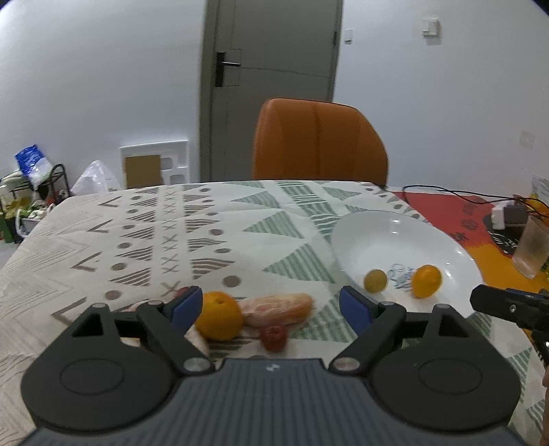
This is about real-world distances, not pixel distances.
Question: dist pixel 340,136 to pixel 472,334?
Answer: Roughly 80.5 cm

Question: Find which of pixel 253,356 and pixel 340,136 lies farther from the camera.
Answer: Pixel 340,136

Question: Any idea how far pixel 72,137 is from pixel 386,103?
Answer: Roughly 192.0 cm

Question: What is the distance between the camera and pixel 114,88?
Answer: Roughly 117.6 cm

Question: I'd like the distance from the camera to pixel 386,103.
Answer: Roughly 111.4 cm

